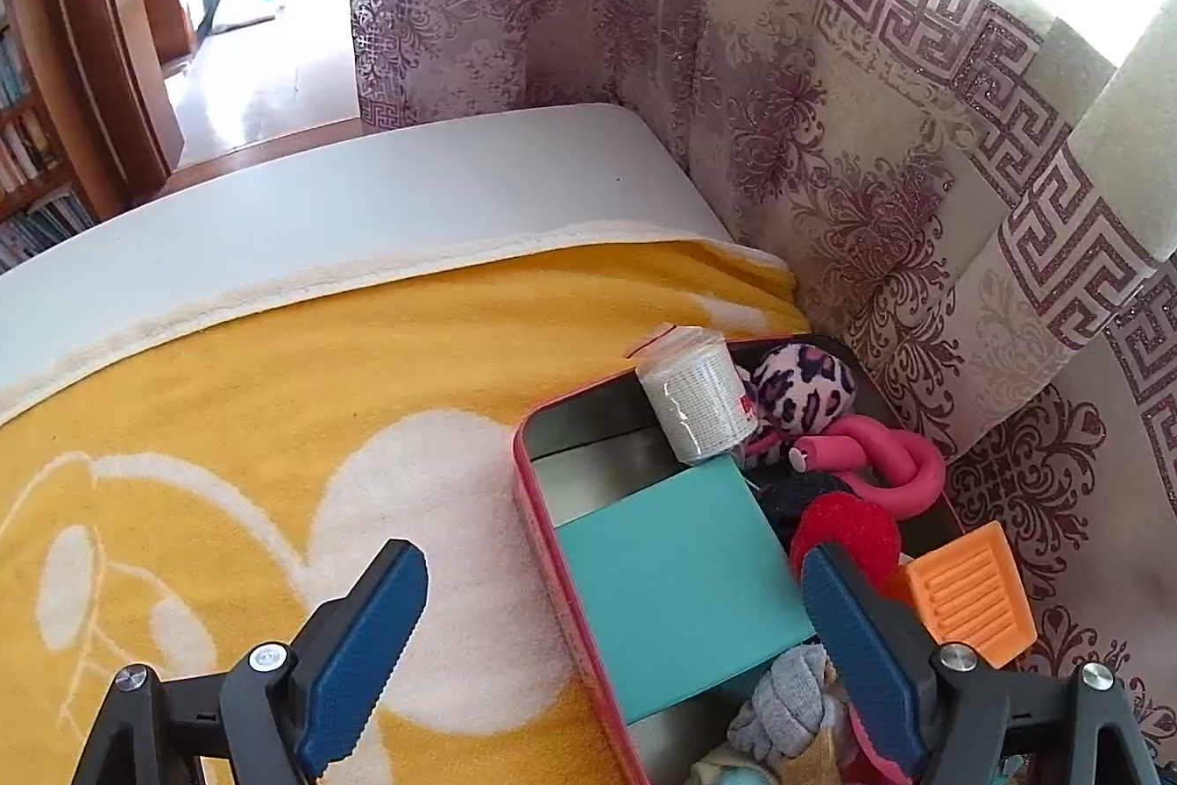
how long is the white gauze roll seen at (697, 399) actually, not in the image
Use a full sentence.

The longest measurement of the white gauze roll seen at (697, 399) is around 0.054 metres.

What's the minimum gripper opening that fits around the white gauze roll seen at (697, 399)? Use a full sentence.

To fit around the white gauze roll seen at (697, 399), the fingers should spread 0.037 metres.

Tell me the distance between the pink-rimmed metal tin seen at (531, 473) and the white table seen at (341, 202). Use a full sentence.

The distance from the pink-rimmed metal tin seen at (531, 473) to the white table seen at (341, 202) is 0.278 metres.

distance from camera to the teal box seen at (676, 587)? Use a full sentence.

From the lens, the teal box seen at (676, 587) is about 0.184 metres away.

Determine whether the white table seen at (341, 202) or the white gauze roll seen at (697, 399) is closer to the camera. Use a full sentence.

Of the white table seen at (341, 202) and the white gauze roll seen at (697, 399), the shallower in depth is the white gauze roll.

I'm wondering how far the teal box seen at (676, 587) is from the white gauze roll seen at (697, 399). Use a full sentence.

The distance from the white gauze roll seen at (697, 399) to the teal box seen at (676, 587) is 0.071 metres.

